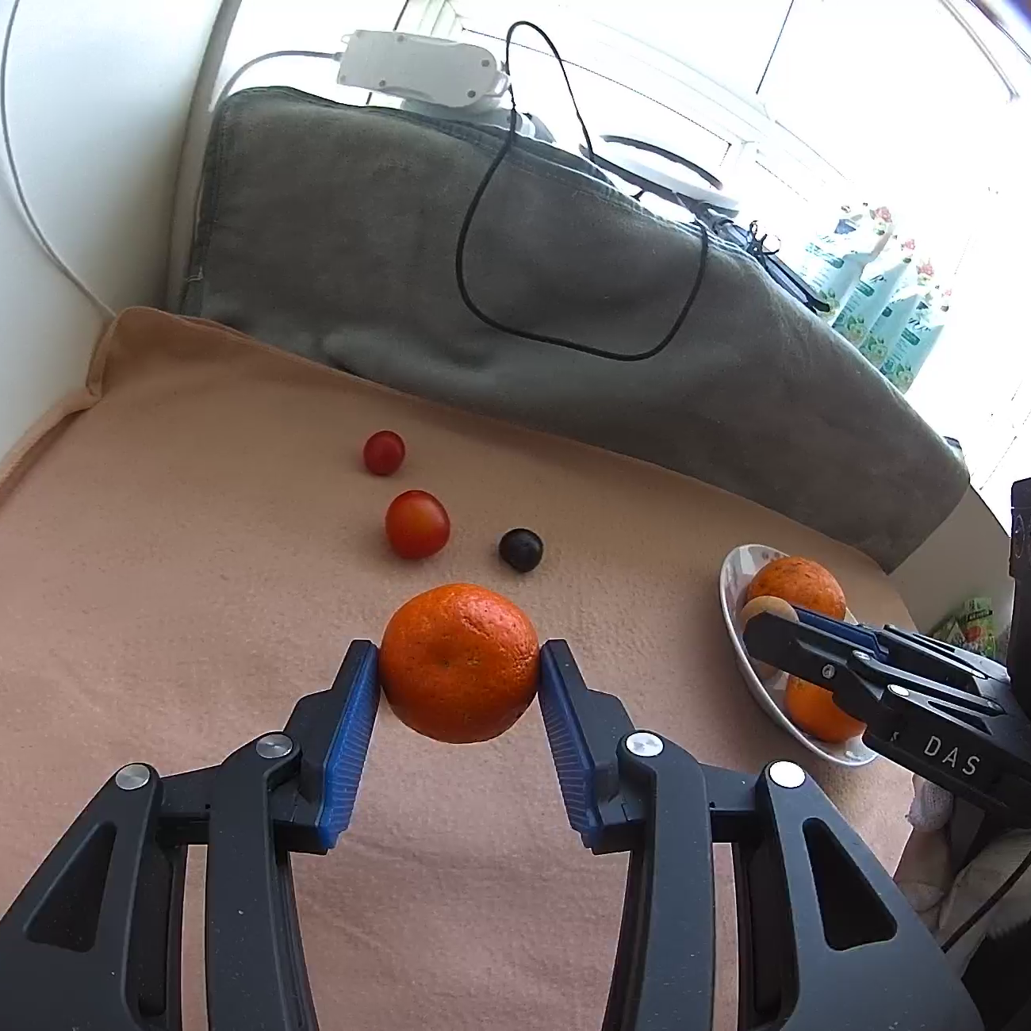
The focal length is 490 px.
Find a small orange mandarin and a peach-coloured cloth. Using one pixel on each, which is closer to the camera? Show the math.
Small orange mandarin: at (460, 662), depth ≈ 10.4 cm
Peach-coloured cloth: at (112, 675), depth ≈ 14.6 cm
Depths: 10.4 < 14.6
Closer to the camera: small orange mandarin
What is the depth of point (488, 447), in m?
0.33
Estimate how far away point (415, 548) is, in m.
0.24
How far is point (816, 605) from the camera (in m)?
0.23
